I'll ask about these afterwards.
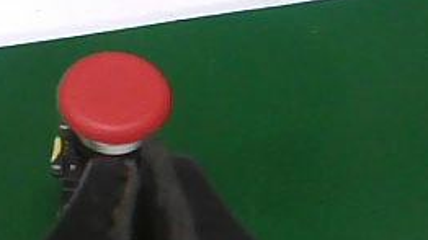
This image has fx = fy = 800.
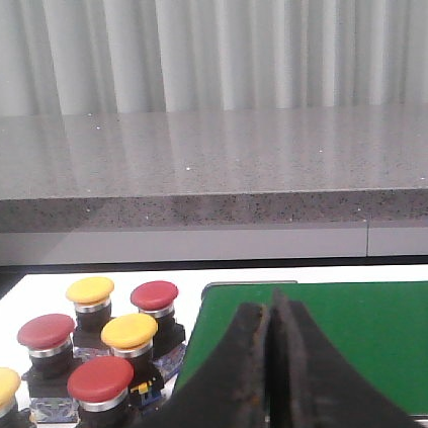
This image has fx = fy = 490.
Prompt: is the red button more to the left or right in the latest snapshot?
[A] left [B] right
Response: [A]

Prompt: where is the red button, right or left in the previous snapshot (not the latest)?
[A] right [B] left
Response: [B]

